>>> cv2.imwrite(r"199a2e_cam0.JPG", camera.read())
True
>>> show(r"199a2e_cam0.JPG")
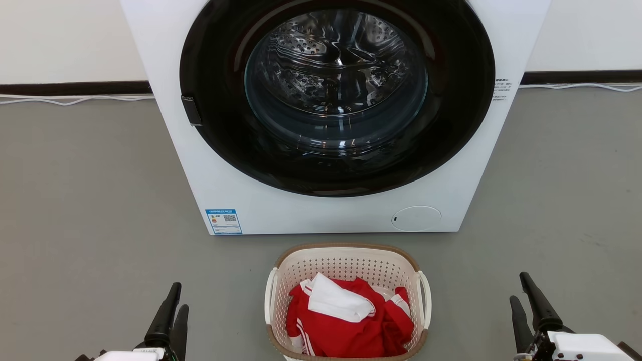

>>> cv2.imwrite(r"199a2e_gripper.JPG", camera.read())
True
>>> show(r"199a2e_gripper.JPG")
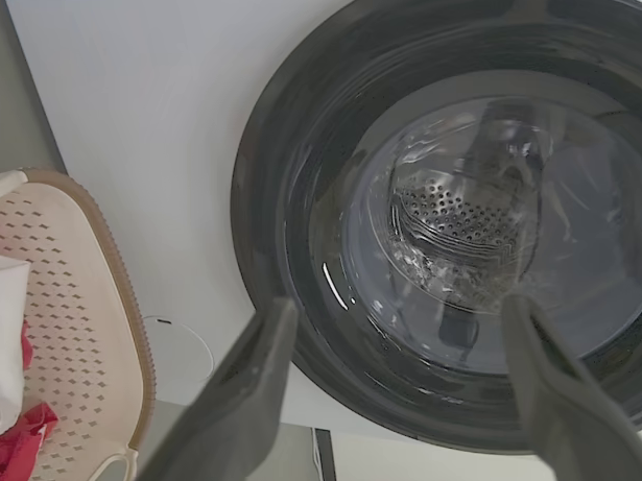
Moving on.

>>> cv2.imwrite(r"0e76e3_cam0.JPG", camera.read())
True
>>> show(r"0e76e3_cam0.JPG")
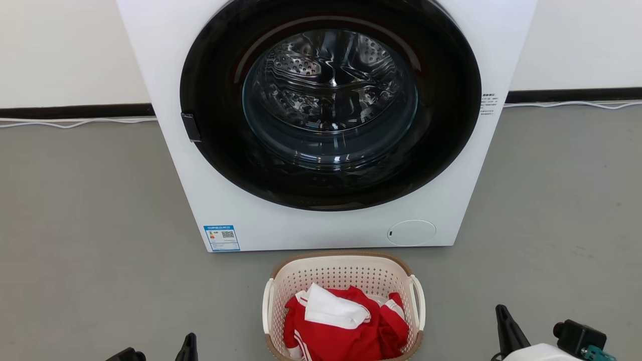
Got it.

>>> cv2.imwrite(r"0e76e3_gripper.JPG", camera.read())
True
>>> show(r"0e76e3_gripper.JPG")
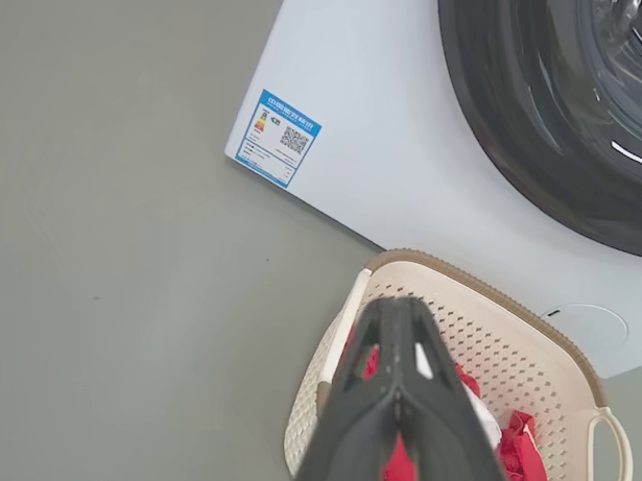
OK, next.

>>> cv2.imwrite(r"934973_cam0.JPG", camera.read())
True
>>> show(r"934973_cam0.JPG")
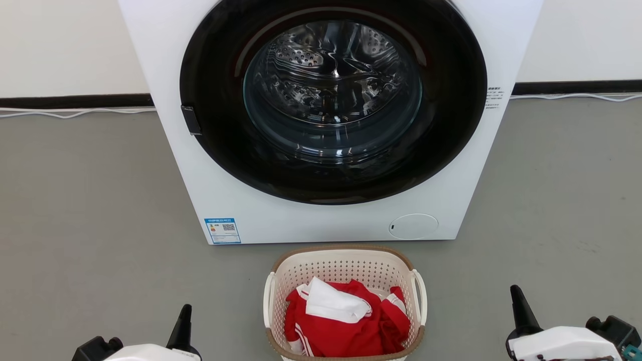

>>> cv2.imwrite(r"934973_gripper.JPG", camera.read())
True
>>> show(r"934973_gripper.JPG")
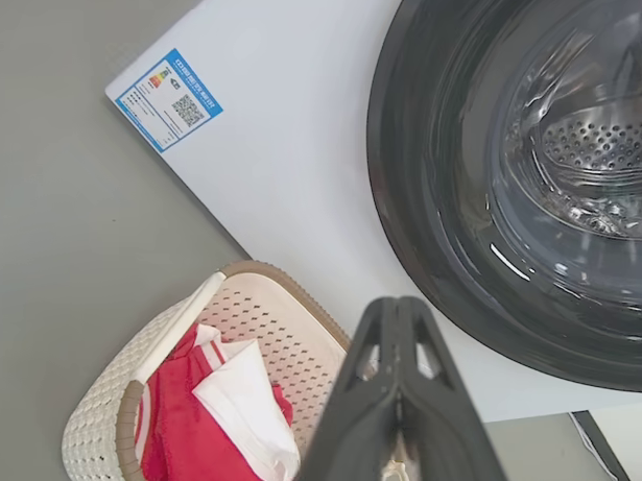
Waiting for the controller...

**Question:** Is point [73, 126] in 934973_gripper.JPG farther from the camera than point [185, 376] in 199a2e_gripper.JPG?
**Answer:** No.

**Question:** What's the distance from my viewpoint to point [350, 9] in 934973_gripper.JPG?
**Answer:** ~39.7 centimetres.

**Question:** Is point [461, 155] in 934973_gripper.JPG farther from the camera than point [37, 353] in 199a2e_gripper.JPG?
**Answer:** No.

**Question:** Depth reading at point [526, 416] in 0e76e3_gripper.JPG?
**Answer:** ~54.5 centimetres.

